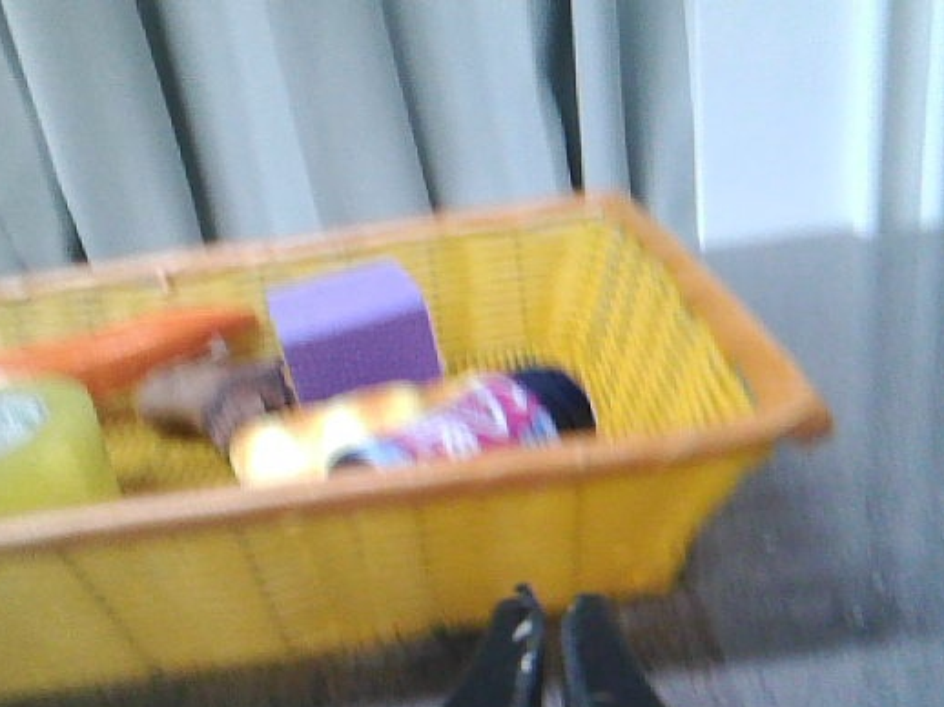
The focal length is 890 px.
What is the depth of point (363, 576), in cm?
23.1
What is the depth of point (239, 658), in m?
0.255
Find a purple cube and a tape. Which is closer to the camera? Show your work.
Purple cube: at (356, 327), depth ≈ 35.0 cm
Tape: at (19, 452), depth ≈ 29.4 cm
Comparison: 29.4 < 35.0
Answer: tape
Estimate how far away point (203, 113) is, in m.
0.607
